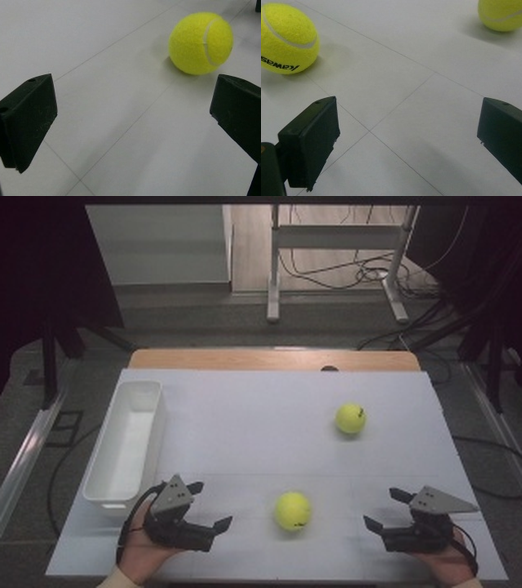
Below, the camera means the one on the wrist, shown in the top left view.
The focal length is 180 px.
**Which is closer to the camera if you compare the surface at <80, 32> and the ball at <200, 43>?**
The ball at <200, 43>

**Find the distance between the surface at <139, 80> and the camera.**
Around 20.3 cm

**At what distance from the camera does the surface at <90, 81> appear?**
Around 19.0 cm

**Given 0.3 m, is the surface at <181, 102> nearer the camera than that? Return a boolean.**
True

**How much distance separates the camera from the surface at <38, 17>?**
Around 24.1 cm

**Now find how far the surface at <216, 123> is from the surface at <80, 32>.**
Around 20.0 cm

